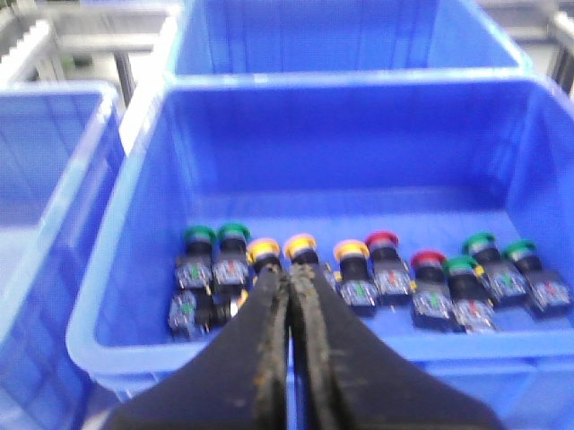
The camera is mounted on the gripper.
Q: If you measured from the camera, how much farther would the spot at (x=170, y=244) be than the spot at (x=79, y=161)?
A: About 0.071 metres
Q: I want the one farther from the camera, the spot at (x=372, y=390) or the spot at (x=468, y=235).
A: The spot at (x=468, y=235)
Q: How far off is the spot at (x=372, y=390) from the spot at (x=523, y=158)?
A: About 0.527 metres
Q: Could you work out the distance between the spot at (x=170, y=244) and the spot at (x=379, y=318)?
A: About 0.224 metres
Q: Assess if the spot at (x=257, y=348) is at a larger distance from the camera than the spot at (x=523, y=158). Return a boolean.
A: False
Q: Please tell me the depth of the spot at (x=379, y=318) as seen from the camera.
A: About 0.446 metres
